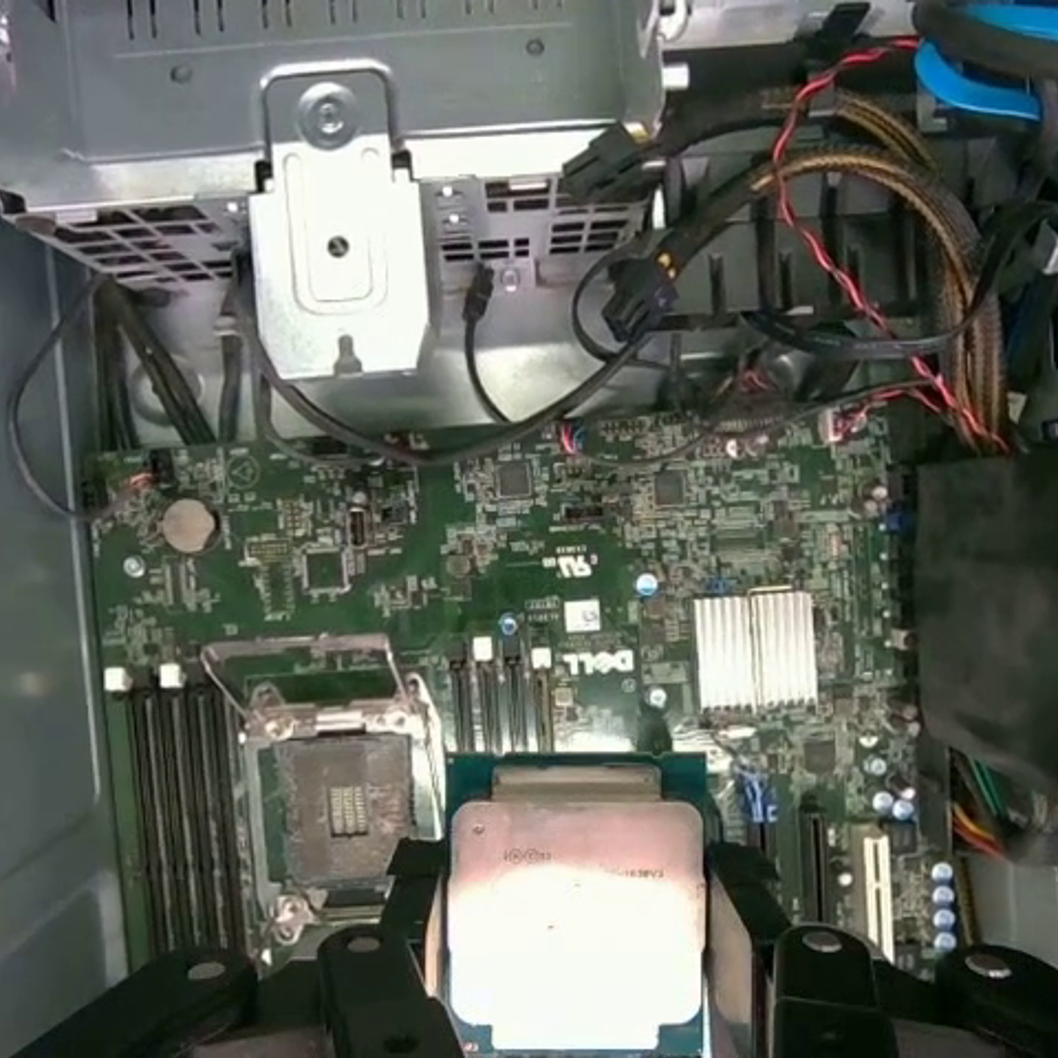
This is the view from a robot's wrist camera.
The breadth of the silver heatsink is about 44 mm.
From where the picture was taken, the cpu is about 141 mm away.
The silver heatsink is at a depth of 326 mm.
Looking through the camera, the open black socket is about 332 mm away.
